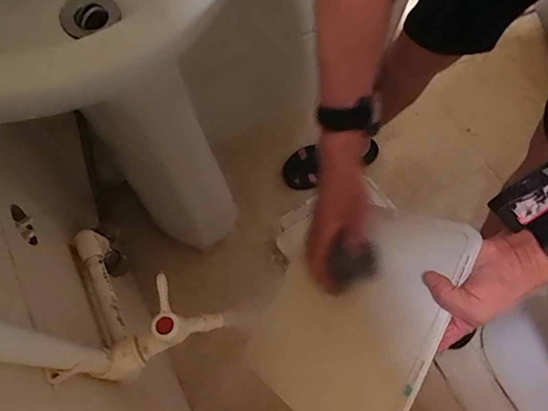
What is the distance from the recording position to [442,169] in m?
1.113

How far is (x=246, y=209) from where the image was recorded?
3.524ft

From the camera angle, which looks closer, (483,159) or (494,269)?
(494,269)

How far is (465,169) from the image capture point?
1107 mm

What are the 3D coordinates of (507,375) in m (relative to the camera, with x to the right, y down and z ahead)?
(0.505, 0.369, 0.878)

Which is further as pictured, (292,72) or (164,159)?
(292,72)

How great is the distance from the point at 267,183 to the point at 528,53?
82.1 cm

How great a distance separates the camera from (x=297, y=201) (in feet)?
3.699

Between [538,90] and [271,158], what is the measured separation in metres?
0.760

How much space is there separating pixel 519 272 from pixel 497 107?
93.7 cm

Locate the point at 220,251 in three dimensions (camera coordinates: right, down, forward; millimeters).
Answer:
(-131, 112, 997)

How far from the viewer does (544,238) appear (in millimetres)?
369

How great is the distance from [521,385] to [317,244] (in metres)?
0.697

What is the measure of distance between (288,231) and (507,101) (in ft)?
2.410

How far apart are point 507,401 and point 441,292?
2.216 feet

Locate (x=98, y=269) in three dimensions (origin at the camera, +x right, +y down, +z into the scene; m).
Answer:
(-0.221, 0.081, 0.510)

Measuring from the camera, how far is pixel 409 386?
0.383m

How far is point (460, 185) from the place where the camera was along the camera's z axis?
1081mm

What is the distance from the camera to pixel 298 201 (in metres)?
1.126

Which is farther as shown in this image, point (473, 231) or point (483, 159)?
point (483, 159)

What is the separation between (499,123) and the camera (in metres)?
1.139

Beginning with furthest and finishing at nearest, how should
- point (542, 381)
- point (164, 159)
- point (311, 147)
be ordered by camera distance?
1. point (311, 147)
2. point (542, 381)
3. point (164, 159)

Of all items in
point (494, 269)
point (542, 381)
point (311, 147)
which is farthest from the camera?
point (311, 147)
